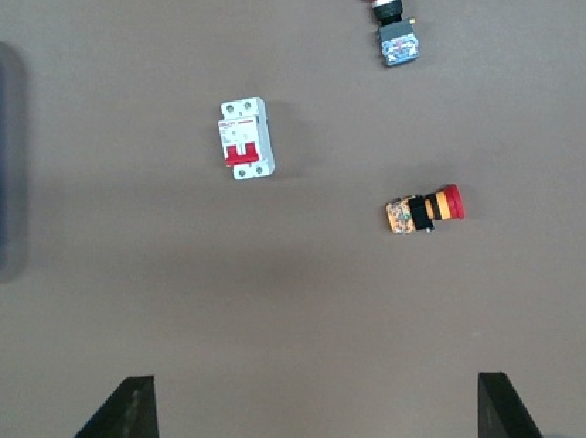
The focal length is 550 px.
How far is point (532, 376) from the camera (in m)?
0.615
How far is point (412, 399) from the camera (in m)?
0.623
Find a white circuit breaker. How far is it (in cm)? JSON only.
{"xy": [244, 125], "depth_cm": 51.5}
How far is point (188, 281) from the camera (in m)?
0.607
